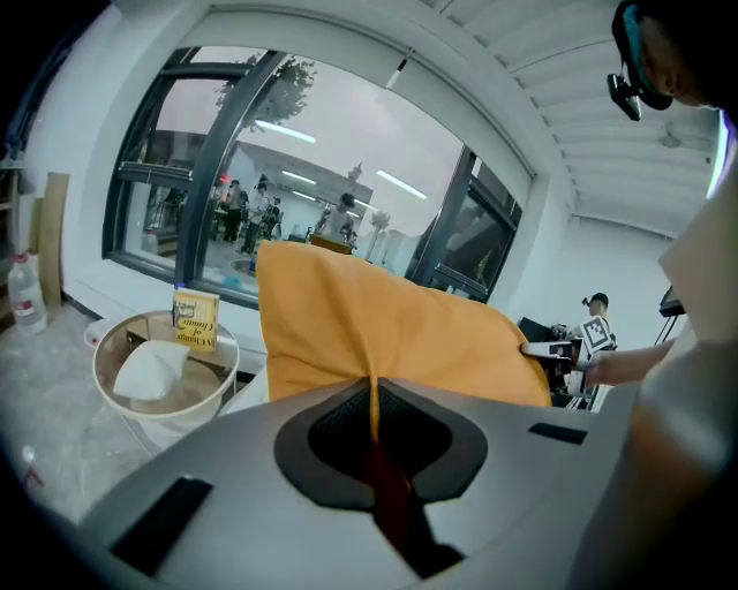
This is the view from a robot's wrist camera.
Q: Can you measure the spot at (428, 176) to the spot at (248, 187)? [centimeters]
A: 135.7 cm
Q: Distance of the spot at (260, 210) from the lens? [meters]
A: 1.060 m
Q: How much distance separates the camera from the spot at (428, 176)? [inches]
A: 47.7 in
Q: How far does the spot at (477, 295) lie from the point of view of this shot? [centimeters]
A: 163.3 cm
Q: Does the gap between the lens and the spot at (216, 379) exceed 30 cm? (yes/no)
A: yes
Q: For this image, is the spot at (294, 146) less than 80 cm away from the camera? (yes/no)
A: no
